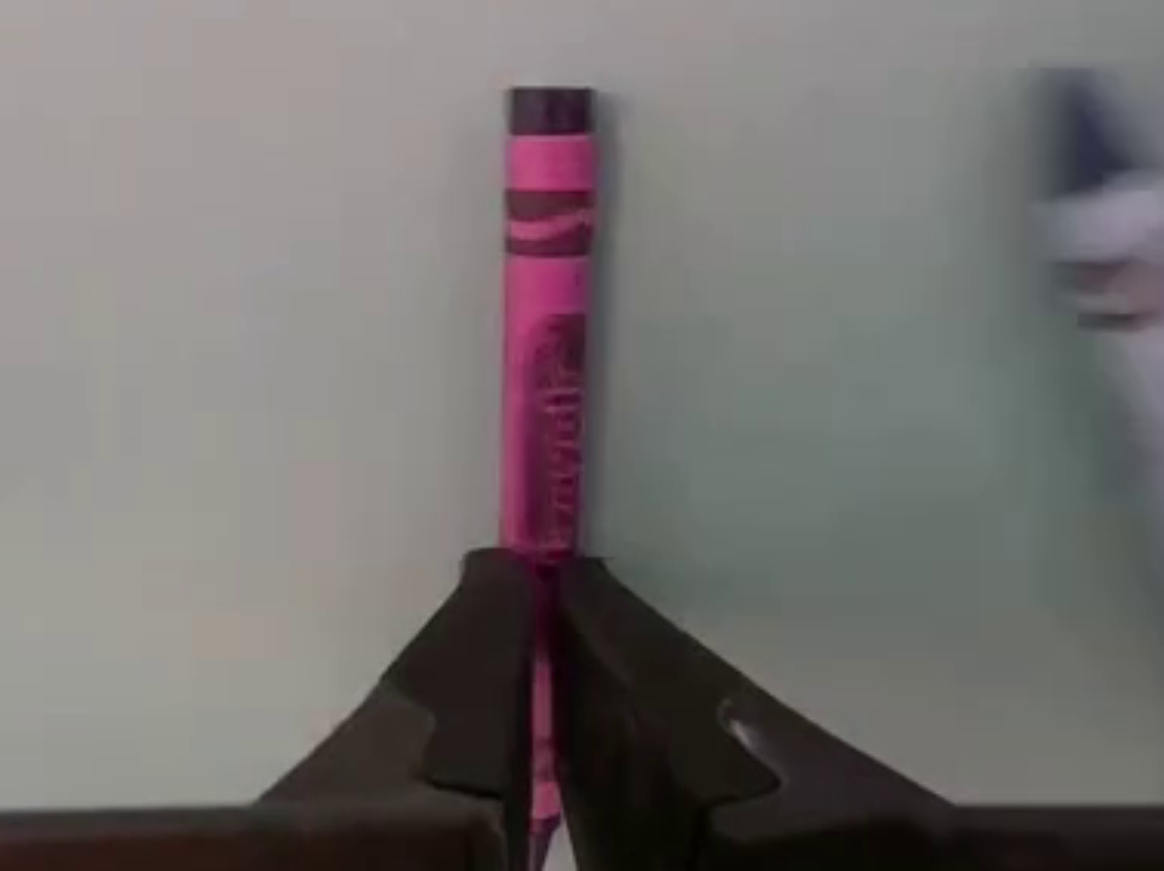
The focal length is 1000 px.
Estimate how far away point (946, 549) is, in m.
0.087
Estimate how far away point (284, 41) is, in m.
0.101
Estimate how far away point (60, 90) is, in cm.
11.5
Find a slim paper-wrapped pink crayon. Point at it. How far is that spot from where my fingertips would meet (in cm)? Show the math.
Where the fingertips would meet: at (538, 609), depth ≈ 11.0 cm
Slim paper-wrapped pink crayon: at (549, 112), depth ≈ 8.9 cm
Ahead = object depth − fingertip depth = 8.9 − 11.0 = -2.1 cm
Right of the fingertips ≈ -0.1 cm
Down from the fingertips ≈ -4.8 cm
Straight-line distance = √(ahead² + right² + down²) = √((-2.1)² + (-0.1)² + (-4.8)²) = 5.2 cm
